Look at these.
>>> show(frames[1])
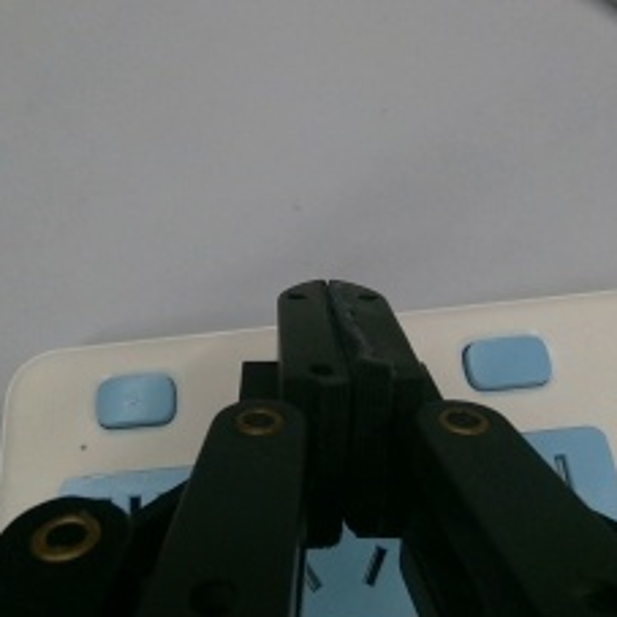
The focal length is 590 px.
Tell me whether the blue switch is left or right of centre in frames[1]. Left
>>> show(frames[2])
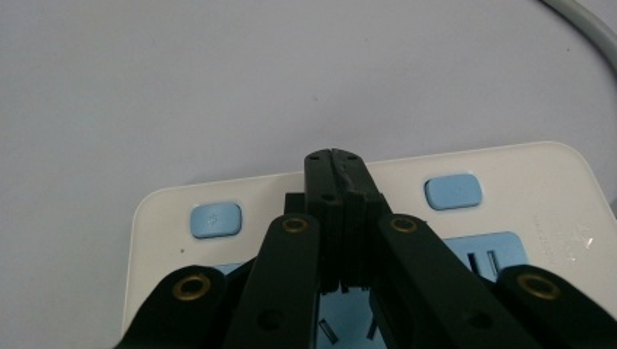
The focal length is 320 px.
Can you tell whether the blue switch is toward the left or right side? Left
